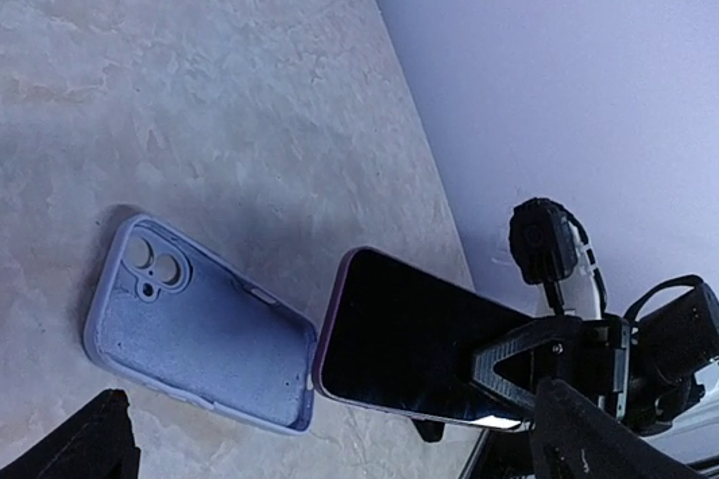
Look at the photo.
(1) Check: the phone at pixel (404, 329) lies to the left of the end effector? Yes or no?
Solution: No.
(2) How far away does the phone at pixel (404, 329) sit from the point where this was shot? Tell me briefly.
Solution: Estimated at 0.214 meters.
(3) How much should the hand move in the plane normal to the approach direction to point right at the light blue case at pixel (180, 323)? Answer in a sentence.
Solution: Move 0.072 meters left and 0.071 meters down.
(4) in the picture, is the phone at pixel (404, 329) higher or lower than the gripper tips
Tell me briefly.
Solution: The phone at pixel (404, 329) is higher in the picture.
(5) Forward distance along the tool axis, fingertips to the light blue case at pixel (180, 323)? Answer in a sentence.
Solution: The light blue case is 0.104 meters ahead.
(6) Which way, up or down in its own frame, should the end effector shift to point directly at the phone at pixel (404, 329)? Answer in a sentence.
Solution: You'd move down.
